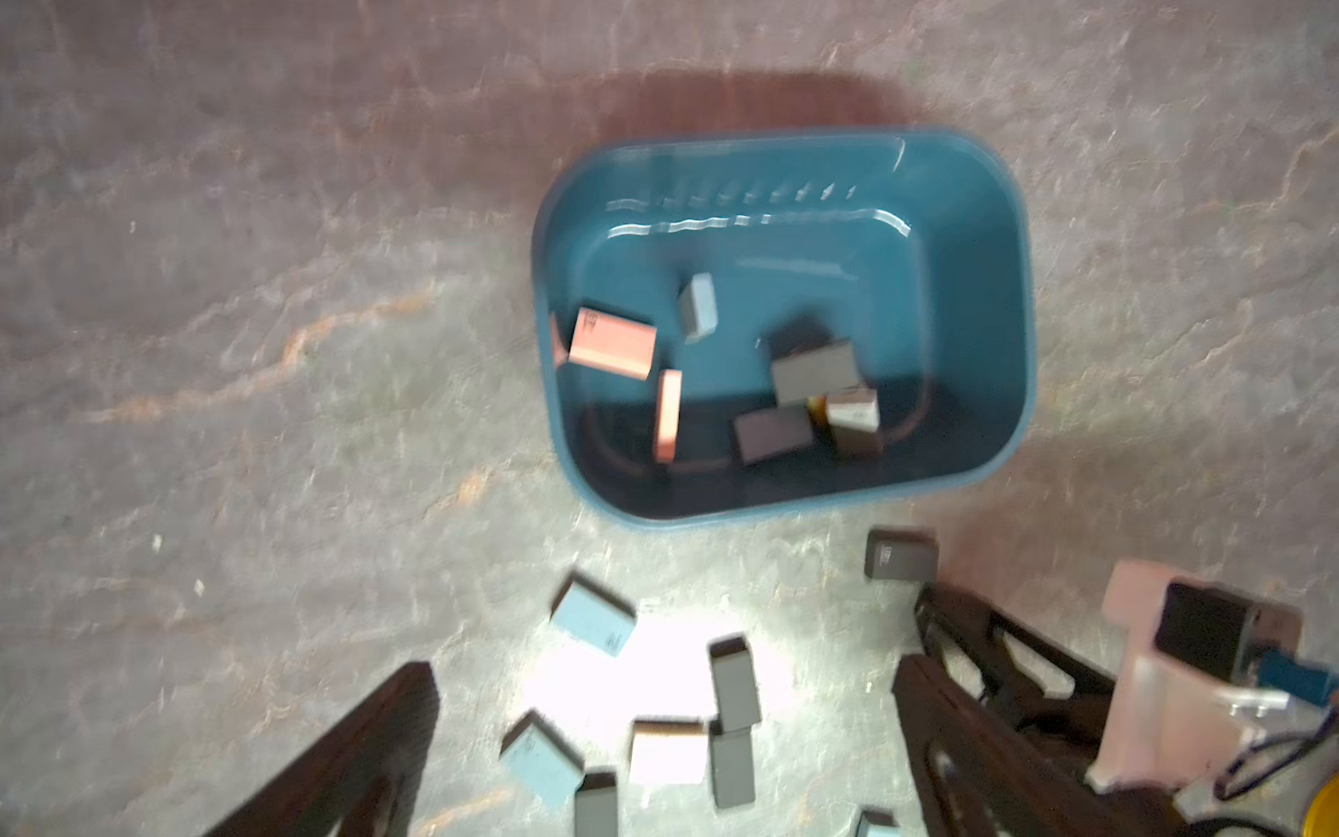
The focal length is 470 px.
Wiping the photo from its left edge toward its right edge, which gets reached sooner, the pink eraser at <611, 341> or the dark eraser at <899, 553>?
the pink eraser
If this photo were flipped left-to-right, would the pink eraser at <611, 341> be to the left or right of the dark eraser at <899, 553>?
right
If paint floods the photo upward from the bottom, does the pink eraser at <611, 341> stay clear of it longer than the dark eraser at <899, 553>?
yes
